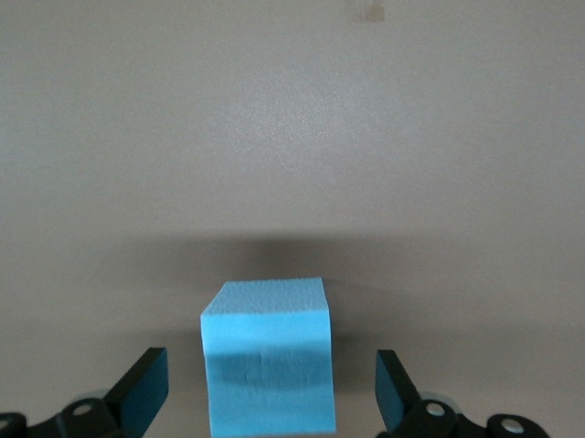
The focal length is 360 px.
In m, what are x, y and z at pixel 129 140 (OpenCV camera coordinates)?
(-0.093, -0.046, 0.198)

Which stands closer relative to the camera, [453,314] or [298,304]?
[298,304]

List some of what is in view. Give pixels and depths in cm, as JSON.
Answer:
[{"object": "block", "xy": [267, 356], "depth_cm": 14.4}]

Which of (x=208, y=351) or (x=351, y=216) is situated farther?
(x=351, y=216)

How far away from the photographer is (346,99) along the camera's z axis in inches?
7.67

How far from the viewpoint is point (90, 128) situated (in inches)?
7.72

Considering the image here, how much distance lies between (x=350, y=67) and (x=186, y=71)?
9.0 cm

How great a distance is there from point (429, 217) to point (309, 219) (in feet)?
0.226

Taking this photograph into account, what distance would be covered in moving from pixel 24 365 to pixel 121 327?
2.55 inches

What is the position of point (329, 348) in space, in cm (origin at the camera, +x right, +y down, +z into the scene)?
(1.4, 5.1, 14.3)

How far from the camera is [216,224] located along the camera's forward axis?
20.4 cm

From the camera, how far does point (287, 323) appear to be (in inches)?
5.64

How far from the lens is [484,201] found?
7.96 inches

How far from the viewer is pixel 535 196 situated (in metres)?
0.201

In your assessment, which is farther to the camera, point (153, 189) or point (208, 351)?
point (153, 189)

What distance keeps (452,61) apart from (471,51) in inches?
0.45

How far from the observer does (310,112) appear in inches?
7.71

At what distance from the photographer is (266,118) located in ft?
0.644
